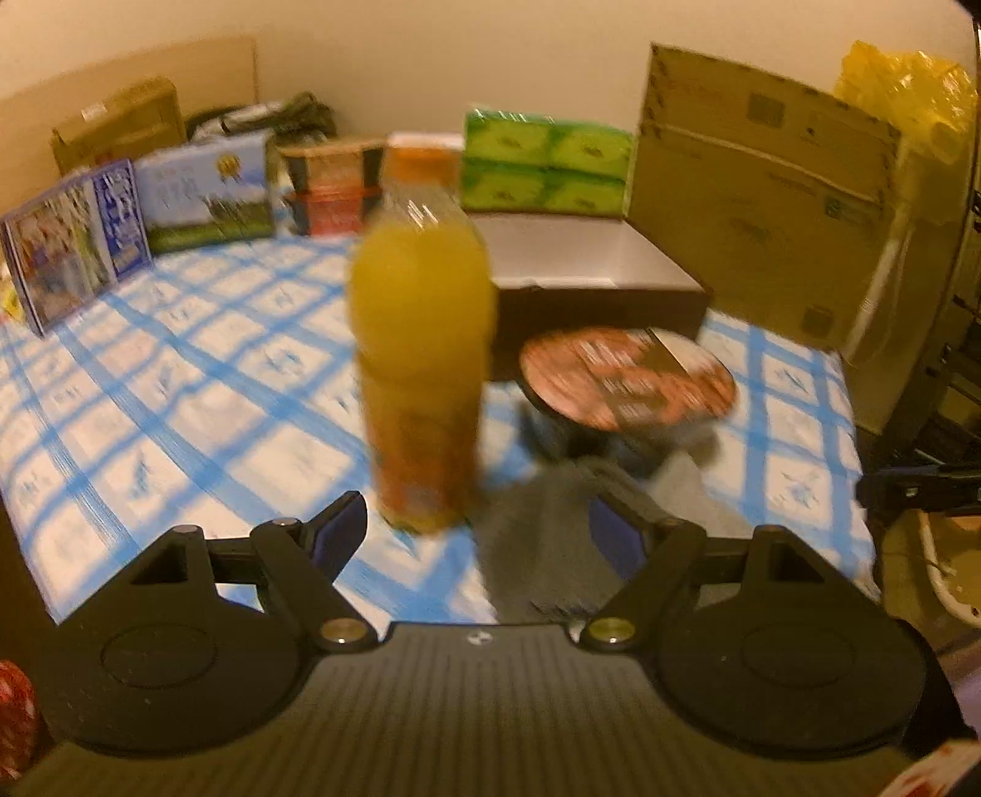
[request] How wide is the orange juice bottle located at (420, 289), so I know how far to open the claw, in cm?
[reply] 8.2 cm
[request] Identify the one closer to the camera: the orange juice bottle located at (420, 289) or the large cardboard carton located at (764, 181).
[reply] the orange juice bottle
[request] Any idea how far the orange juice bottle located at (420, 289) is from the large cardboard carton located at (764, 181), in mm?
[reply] 577 mm
